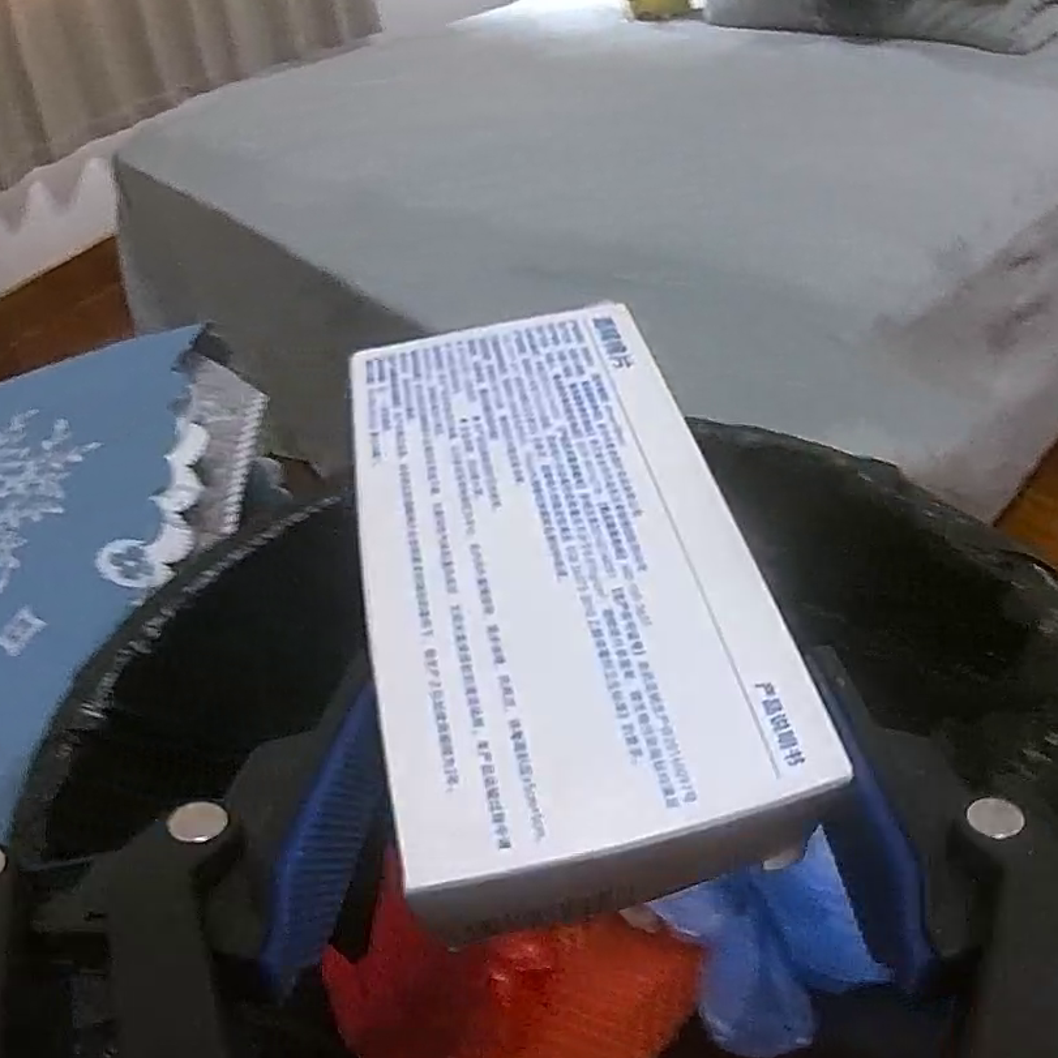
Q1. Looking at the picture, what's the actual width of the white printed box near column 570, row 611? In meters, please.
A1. Roughly 0.053 m

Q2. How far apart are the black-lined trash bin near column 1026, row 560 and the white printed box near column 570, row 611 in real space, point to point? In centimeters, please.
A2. Roughly 17.6 cm

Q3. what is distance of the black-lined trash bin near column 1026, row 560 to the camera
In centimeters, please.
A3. Roughly 21.6 cm

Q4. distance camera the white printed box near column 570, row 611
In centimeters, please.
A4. Roughly 10.3 cm

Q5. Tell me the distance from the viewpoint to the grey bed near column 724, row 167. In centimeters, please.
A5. Roughly 68.2 cm

